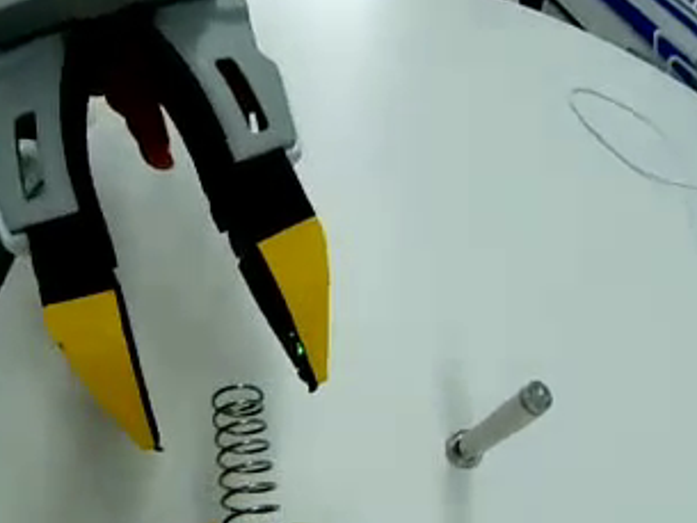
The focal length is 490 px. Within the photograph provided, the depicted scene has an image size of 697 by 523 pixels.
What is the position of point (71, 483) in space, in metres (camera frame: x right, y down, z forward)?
(-0.099, 0.082, 0.142)

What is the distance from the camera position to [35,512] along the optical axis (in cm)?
13.0

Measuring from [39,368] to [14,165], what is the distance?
10.2 cm

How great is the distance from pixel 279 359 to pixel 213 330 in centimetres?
3.1

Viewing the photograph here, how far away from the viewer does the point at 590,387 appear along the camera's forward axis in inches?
8.96

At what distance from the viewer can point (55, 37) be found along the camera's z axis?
4.39 inches

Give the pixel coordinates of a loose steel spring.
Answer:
(241, 464)

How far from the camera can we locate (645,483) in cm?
20.0

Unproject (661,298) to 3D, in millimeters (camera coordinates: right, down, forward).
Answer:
(226, 20, 291)

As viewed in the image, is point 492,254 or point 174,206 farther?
point 492,254

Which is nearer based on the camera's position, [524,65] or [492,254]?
[492,254]

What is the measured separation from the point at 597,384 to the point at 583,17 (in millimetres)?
4101

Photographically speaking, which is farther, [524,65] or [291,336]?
[524,65]

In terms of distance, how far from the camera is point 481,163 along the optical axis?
0.323 metres

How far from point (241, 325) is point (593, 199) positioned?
283 mm

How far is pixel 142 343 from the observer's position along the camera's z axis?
0.185 m

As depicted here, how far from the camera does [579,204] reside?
32.8 cm

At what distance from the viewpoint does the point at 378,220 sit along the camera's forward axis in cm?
26.2
